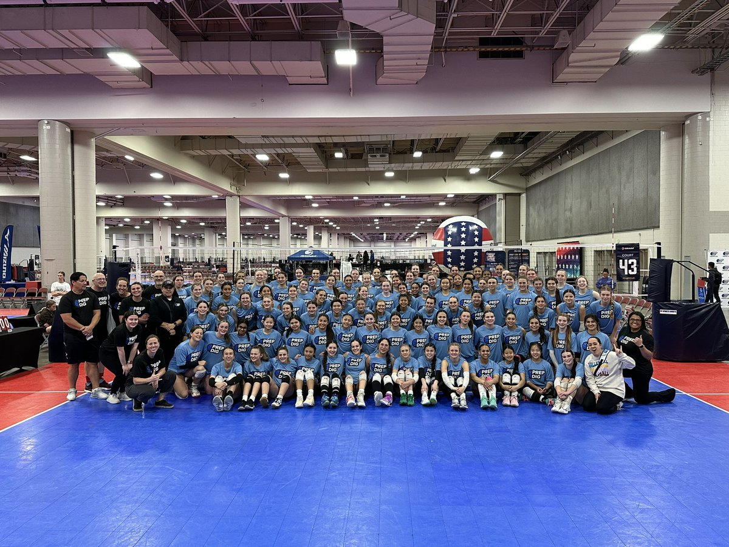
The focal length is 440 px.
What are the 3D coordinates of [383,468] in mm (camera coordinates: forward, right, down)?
(4777, 209, 2129)

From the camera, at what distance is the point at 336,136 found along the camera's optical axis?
14.7m

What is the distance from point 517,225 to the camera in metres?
24.4

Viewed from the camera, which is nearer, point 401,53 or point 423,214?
point 401,53

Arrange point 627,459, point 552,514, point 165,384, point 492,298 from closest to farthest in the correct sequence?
1. point 552,514
2. point 627,459
3. point 165,384
4. point 492,298

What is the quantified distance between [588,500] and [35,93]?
14341 mm

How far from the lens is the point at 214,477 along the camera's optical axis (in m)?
4.61

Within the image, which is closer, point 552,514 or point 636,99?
point 552,514

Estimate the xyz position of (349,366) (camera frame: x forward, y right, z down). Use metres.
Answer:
(7.39, -0.26, 1.57)

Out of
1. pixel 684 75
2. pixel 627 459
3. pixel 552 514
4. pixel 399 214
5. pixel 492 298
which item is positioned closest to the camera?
pixel 552 514

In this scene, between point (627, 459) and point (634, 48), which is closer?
point (627, 459)

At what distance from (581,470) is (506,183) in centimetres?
2056

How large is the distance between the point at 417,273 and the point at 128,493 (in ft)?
23.6

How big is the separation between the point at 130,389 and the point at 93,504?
2721mm

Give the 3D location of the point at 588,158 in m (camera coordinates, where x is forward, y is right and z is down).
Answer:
(16.98, 8.70, -4.44)

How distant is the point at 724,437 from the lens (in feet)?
18.6

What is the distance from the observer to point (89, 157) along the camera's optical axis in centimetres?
1191

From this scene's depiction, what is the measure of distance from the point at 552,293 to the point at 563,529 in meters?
5.35

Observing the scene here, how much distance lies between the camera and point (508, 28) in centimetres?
982

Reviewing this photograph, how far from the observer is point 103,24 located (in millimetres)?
8297

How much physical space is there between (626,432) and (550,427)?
38.0 inches

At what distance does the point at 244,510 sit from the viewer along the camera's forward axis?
3.99 meters

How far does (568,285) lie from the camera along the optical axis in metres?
8.52
